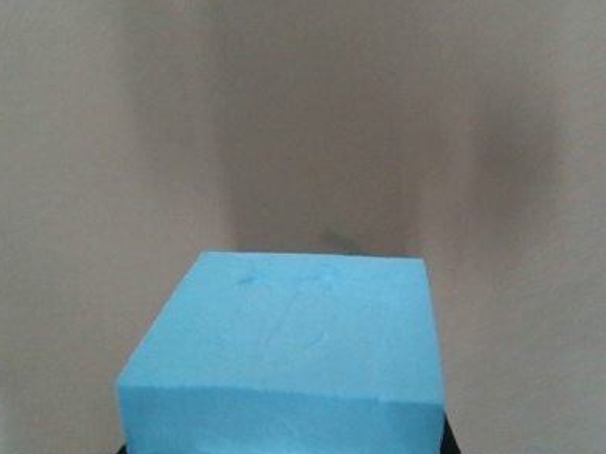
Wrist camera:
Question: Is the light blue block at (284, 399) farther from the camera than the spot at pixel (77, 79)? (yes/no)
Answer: no

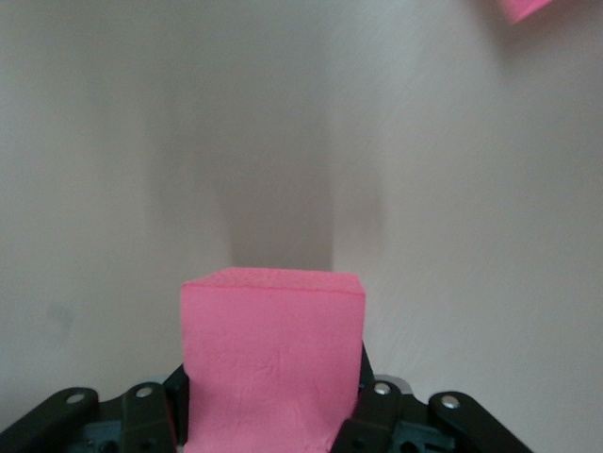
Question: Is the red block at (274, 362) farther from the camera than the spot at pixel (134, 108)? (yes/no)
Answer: no

